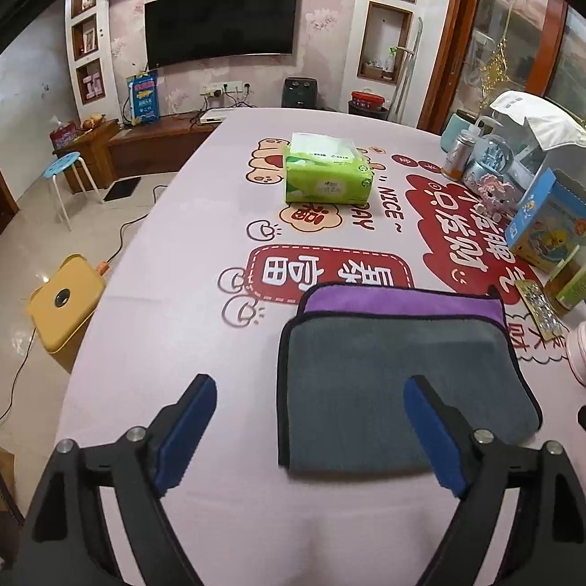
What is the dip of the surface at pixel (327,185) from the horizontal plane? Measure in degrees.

88°

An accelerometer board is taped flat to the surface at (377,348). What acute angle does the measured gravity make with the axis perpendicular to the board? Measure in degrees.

4°

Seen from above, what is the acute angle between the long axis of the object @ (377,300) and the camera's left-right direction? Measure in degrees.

4°

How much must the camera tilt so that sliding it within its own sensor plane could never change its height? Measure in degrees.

36°

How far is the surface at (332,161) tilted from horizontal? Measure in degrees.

10°

